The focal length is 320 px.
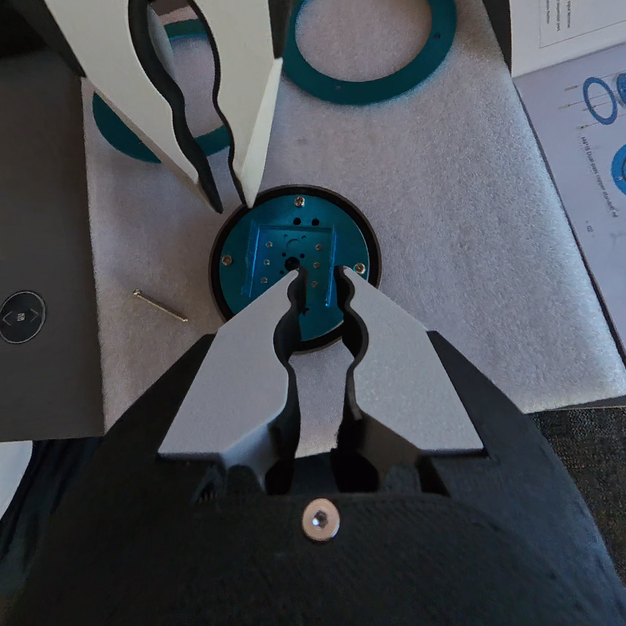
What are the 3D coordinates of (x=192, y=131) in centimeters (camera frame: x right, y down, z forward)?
(-8.0, -12.2, 21.0)

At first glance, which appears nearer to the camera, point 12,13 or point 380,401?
point 380,401

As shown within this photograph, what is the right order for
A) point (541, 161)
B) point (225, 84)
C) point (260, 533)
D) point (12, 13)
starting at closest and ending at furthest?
point (260, 533) < point (225, 84) < point (541, 161) < point (12, 13)

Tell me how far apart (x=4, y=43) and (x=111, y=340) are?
0.245m

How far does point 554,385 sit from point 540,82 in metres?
0.180

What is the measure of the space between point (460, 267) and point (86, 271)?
233 millimetres

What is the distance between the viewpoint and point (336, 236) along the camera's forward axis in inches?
6.48

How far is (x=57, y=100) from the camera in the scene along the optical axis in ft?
0.770

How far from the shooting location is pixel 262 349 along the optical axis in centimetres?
9.1

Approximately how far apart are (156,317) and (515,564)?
19.8 cm

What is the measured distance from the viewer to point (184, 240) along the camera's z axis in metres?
0.201

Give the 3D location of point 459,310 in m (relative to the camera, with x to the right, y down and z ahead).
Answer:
(0.081, -0.002, 0.171)

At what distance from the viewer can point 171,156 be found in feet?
0.407

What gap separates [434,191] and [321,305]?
9.7cm

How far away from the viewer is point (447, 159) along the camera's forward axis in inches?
7.19

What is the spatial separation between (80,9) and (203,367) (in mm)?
110

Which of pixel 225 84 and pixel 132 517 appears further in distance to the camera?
pixel 225 84

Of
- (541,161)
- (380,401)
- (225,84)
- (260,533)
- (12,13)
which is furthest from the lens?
(12,13)

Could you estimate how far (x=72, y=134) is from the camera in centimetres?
22.8

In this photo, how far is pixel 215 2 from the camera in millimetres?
92

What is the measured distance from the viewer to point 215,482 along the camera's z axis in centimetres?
6.4

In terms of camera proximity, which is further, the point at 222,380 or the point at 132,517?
the point at 222,380

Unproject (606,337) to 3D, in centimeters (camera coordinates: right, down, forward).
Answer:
(15.3, 1.2, 15.9)
